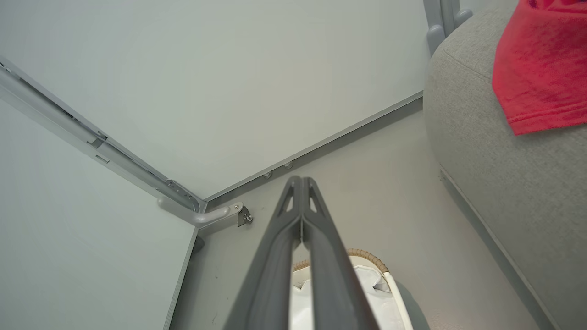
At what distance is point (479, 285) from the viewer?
0.347 meters

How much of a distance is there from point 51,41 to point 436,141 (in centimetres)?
83.8

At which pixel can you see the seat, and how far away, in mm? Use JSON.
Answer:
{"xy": [500, 178], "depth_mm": 222}

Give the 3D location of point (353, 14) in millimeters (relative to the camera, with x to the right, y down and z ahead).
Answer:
(132, -330, 488)

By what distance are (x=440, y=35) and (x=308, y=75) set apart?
317mm

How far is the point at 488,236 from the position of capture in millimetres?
382

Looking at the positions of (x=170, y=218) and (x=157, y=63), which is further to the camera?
(x=170, y=218)

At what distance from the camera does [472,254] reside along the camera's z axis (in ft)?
1.241

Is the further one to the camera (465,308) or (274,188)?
(274,188)

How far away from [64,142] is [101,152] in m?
0.086

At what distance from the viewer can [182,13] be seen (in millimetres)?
469

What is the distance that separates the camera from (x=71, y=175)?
0.517m

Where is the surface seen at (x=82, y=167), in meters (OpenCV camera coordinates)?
(-0.535, 0.011, 0.544)

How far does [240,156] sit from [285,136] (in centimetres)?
16.8

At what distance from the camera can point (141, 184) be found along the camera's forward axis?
0.661 m

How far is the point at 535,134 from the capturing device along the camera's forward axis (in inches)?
7.00

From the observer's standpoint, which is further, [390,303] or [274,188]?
[274,188]

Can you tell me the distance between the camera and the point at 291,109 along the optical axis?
63.4 centimetres
